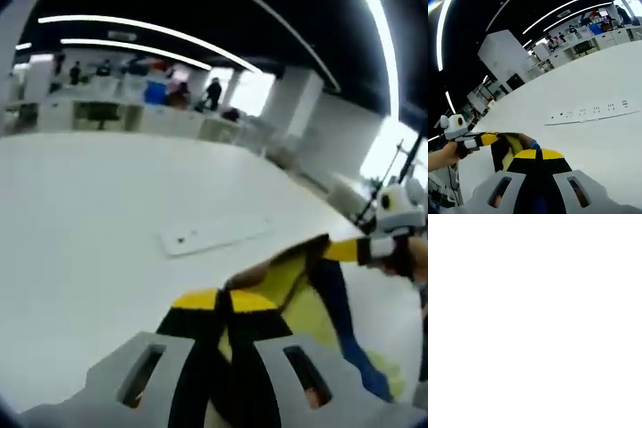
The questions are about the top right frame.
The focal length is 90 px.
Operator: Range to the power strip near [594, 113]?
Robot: 210mm, roughly.
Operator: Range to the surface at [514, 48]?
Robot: 2661mm, roughly.
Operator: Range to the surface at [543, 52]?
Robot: 1964mm, roughly.
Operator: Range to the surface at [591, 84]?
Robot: 302mm, roughly.
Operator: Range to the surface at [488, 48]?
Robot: 2372mm, roughly.
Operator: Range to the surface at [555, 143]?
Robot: 228mm, roughly.
